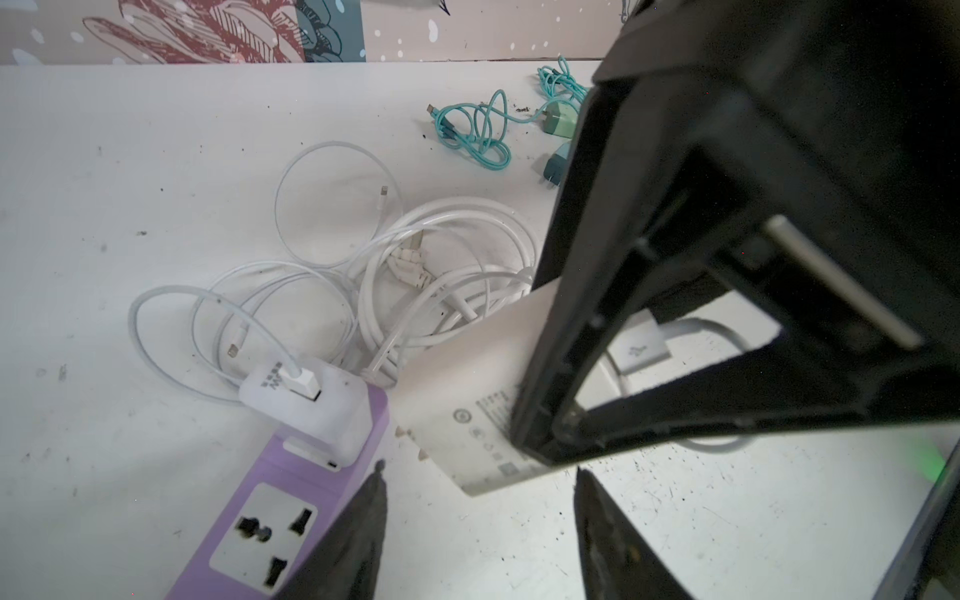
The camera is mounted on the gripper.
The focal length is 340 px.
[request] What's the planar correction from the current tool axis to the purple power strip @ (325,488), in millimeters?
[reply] Shift 77 millimeters left and 74 millimeters down.
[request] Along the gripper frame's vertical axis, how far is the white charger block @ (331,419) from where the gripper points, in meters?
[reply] It's 0.024 meters down.
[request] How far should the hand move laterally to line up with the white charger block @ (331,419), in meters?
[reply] Just about 0.062 meters left.
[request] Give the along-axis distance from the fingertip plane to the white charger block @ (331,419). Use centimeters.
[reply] Close to 4.7 centimeters.
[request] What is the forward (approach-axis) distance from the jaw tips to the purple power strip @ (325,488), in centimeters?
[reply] Looks like 5.2 centimeters.
